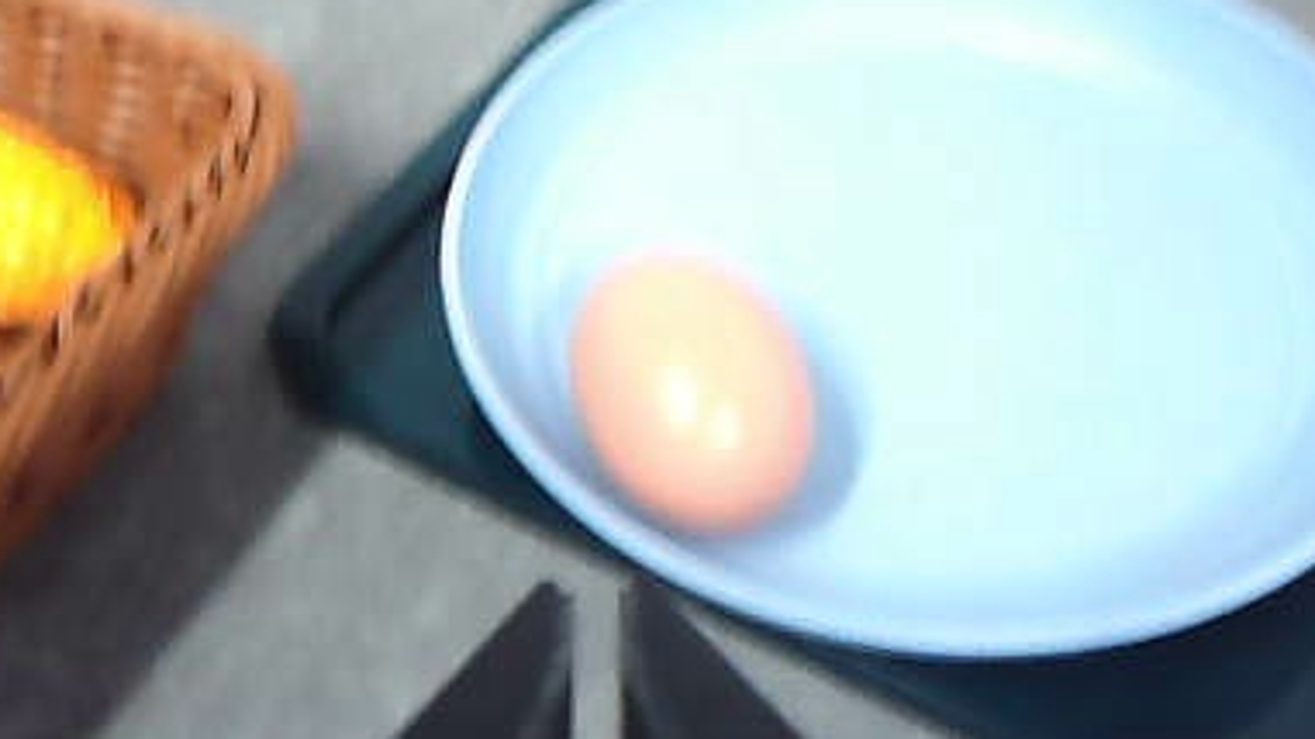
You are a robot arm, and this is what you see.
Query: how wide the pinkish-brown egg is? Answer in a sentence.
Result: The pinkish-brown egg measures 4.2 cm across.
